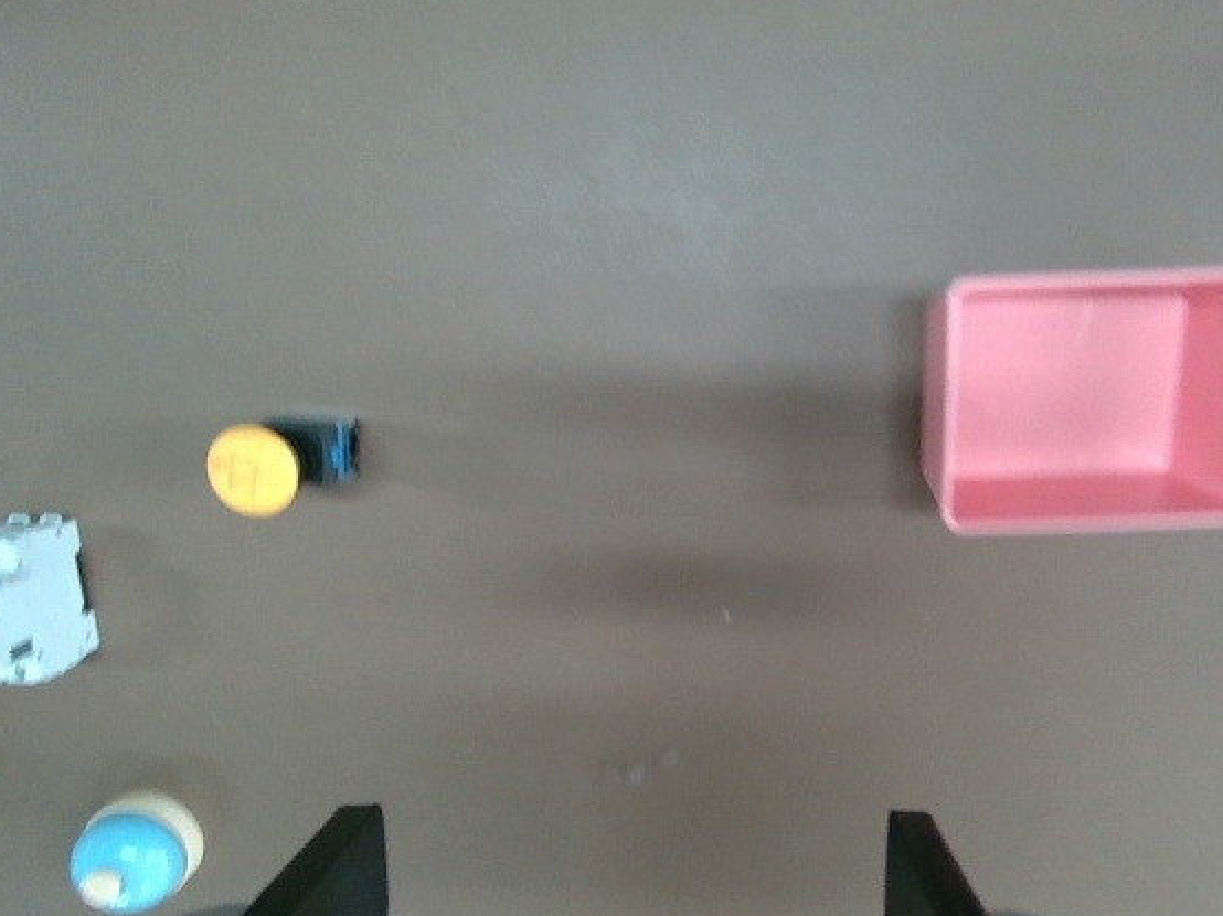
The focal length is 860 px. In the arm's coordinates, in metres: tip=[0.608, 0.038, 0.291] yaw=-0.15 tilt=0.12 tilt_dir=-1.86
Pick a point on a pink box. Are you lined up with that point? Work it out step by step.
Pink box: pixel (1107, 515)
Going straight down, the gripper lands at: (683, 504)
Error right in the image ~ 0.195 m
Error up in the image ~ 0.006 m
Image right, in the arm's axes = (cos(yaw), sin(yaw)) = (cos(-0.15), sin(-0.15)) = (0.989, -0.149)
Image up, in the arm's axes = (-sin(yaw), cos(yaw)) = (0.149, 0.989)
Move = error right * image right + error up * image up = 0.195 * (0.989, -0.149) + 0.006 * (0.149, 0.989) = (0.194, -0.023) m
Goal = tip + move = (0.608, 0.038) + (0.194, -0.023) = (0.802, 0.015) m
Distance to move = sqrt(0.194**2 + (-0.023)**2) = 0.195 m
Lined up (within 0.02 m)? 0.195 >= 0.02, so no
